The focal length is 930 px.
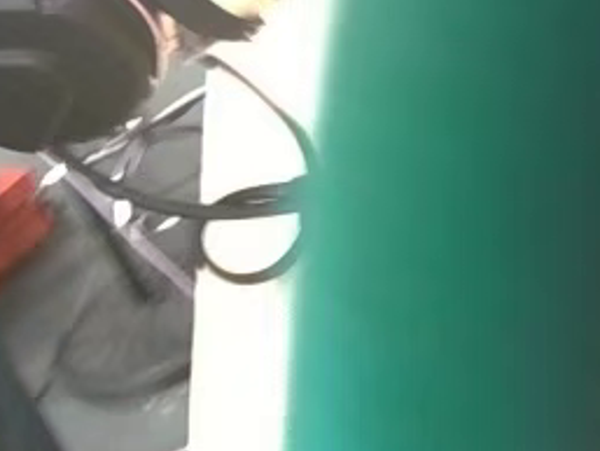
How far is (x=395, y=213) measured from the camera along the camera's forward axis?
53 mm

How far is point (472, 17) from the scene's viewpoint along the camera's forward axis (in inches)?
2.08

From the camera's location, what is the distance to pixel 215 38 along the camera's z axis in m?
0.292

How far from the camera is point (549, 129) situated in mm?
52

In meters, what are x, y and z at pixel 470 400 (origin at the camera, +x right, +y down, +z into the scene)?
(0.010, 0.010, 0.050)

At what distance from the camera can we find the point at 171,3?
0.281m

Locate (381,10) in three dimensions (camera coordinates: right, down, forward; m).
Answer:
(0.005, -0.012, 0.054)

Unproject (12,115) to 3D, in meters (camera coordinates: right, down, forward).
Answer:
(-0.085, -0.032, 0.293)

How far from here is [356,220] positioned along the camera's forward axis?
0.053 metres

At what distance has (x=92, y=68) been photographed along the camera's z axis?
0.284 m

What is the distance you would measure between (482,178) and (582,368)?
0.040ft

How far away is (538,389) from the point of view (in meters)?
0.050

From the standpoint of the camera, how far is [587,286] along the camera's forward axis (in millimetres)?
50
